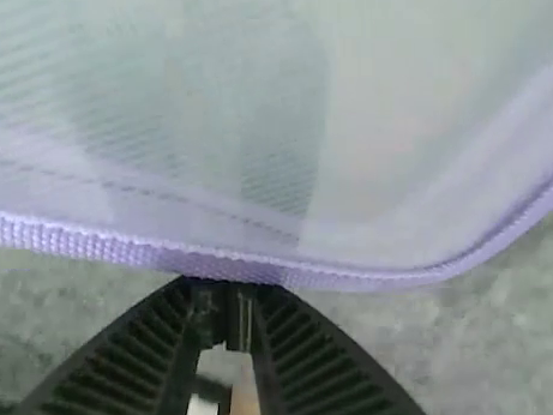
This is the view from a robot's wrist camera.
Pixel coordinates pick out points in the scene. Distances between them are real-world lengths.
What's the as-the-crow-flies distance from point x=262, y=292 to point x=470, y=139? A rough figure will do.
About 2 in
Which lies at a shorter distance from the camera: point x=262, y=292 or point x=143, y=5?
Point x=143, y=5
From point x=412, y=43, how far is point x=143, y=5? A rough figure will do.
About 2 in
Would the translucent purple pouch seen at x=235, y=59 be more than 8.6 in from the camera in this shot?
No
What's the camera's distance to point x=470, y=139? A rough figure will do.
About 4 in
